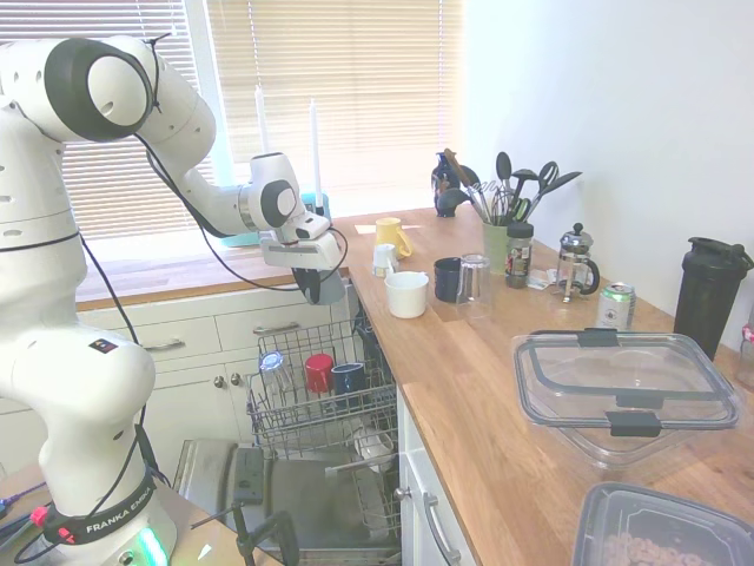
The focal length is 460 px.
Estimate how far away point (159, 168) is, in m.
0.738
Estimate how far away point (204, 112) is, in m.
0.672
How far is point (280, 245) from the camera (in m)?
1.036
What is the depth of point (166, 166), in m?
0.720
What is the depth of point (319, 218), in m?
0.982
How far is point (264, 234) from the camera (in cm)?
105.1
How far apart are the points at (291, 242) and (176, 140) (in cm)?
37.3
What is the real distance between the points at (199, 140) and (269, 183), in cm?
19.9
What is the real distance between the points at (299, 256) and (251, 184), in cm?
20.9
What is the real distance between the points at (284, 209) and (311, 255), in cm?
14.6
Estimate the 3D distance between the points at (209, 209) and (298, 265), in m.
0.247
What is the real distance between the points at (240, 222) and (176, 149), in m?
0.223
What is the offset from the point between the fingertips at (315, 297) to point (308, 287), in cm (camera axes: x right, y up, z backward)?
-1.4, 2.5, 1.7
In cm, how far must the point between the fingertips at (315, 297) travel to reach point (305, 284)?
4.4
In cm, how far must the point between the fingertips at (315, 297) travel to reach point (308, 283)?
4.9
